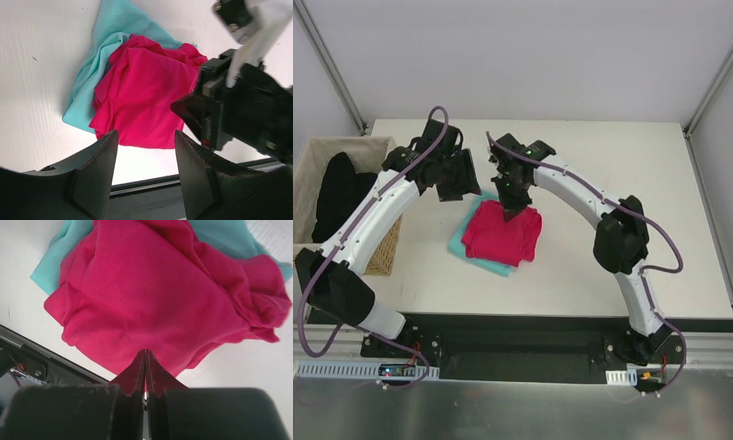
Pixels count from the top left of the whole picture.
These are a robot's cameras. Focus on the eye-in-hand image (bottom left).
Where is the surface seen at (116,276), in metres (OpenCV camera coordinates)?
(-0.030, -0.051, 0.164)

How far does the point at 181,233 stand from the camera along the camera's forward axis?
5.80 inches

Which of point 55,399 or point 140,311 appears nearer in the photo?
point 55,399

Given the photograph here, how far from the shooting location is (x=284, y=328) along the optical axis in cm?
20.6

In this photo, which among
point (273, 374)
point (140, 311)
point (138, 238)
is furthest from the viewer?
point (273, 374)

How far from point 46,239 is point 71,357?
8.00 inches

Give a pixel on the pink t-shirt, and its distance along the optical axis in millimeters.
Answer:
(151, 297), 166 millimeters

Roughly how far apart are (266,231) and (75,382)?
0.40 m

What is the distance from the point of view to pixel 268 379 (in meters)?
0.25

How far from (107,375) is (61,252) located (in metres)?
0.23

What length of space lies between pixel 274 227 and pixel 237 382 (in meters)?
0.21

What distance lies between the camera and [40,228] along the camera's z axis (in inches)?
8.10

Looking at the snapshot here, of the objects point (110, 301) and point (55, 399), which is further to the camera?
point (110, 301)

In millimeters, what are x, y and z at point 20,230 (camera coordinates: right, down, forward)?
(-156, -122, 212)

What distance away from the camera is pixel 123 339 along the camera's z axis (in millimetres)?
191

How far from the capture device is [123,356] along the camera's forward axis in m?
0.20

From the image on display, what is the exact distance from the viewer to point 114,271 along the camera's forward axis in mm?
163

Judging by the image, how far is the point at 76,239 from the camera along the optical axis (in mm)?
178
